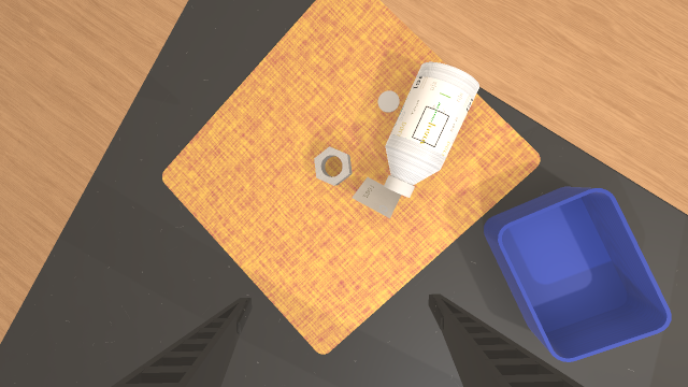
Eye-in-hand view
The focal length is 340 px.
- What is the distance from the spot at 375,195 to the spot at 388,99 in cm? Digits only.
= 11.1
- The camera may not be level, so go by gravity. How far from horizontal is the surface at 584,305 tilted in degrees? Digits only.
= 0
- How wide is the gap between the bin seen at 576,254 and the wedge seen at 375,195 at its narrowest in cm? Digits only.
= 9.8
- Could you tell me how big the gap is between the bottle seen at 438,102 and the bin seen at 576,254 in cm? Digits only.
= 7.8
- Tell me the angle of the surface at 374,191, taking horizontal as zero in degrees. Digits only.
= 64
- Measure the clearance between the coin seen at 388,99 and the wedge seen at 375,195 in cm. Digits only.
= 7.7
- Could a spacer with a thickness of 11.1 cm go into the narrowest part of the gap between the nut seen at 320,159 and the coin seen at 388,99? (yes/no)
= no
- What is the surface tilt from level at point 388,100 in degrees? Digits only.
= 0
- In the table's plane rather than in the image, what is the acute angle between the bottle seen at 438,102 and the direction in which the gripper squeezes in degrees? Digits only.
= 65
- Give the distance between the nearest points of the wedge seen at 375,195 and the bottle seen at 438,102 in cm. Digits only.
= 0.9
